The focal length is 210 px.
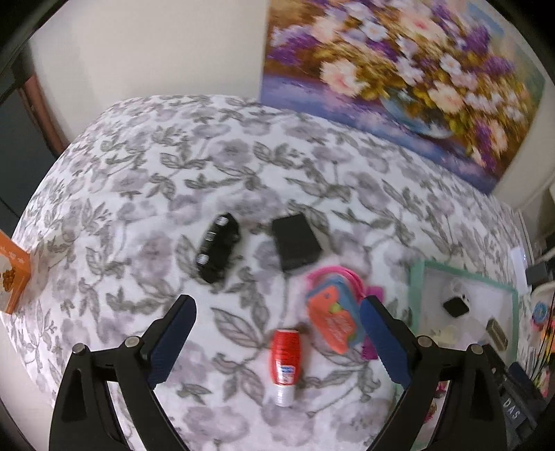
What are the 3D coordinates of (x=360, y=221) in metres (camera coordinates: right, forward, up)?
(0.107, 0.256, 0.021)

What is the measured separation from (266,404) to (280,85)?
0.486 metres

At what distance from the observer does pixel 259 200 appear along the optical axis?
0.257 m

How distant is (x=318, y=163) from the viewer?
0.979 ft

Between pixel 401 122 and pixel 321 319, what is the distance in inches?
15.01

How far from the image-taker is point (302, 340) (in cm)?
19.2

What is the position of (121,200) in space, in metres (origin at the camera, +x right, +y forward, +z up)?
(-0.229, 0.251, 0.056)

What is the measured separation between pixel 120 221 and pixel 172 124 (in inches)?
8.84

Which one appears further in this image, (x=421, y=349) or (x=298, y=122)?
(x=298, y=122)

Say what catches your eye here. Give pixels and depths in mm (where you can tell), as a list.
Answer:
- black box (295, 245): 208 mm
- pink ring (335, 274)
- orange carton (12, 274)
- orange-and-blue toy (333, 321): 168 mm
- red bottle (285, 361): 166 mm
- purple comb (370, 350)

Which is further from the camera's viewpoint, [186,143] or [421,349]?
[186,143]

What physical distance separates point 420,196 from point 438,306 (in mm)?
181

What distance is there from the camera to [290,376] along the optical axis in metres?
0.160

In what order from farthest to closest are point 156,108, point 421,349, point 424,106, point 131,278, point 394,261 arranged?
point 156,108 > point 424,106 > point 394,261 > point 131,278 > point 421,349

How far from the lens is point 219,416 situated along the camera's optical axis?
14.9 cm

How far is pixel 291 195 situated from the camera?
26.7 centimetres

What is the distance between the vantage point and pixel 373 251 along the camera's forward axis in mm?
239

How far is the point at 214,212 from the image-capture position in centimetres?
24.4
